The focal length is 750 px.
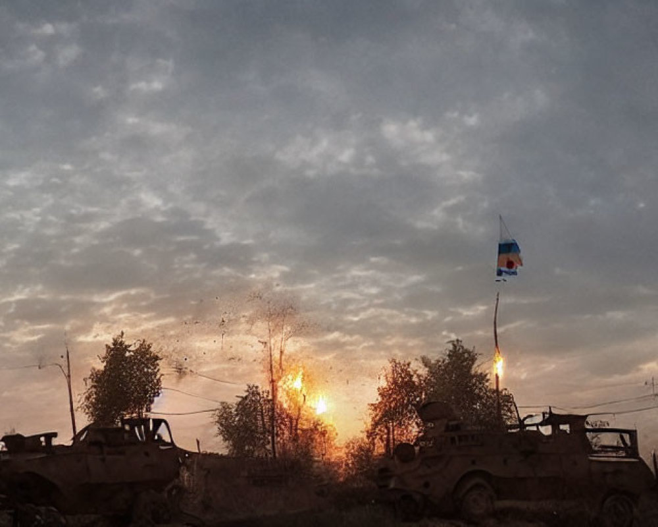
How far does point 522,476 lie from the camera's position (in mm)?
21156

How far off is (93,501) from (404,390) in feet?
131

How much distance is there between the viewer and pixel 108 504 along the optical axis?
1962 centimetres

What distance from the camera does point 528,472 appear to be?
21.2 metres

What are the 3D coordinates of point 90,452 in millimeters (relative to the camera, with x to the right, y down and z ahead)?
(-6151, 4861, 19359)

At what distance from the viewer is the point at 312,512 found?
953 inches

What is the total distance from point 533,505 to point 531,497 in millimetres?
255

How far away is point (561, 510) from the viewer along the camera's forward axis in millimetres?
20906

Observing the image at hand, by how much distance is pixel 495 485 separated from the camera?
839 inches

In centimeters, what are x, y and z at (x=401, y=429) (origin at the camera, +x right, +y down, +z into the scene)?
(553, 1263, 5706)

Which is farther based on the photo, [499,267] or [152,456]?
[499,267]

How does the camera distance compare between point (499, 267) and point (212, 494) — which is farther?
point (499, 267)

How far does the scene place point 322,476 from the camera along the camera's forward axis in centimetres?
4625

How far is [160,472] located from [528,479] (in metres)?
10.3

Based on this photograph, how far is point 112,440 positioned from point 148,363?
38.4 m

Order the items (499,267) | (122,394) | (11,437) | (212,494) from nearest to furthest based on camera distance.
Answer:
(11,437), (212,494), (499,267), (122,394)

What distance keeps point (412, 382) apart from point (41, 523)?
4247 cm

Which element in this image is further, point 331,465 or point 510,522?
point 331,465

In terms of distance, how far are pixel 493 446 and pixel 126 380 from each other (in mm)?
40027

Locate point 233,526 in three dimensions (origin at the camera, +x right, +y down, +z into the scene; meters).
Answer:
(-2.74, 7.51, 21.45)

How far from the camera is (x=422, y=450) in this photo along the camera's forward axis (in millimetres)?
21594

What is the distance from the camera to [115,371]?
56.0 m

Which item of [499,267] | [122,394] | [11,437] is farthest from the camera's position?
[122,394]
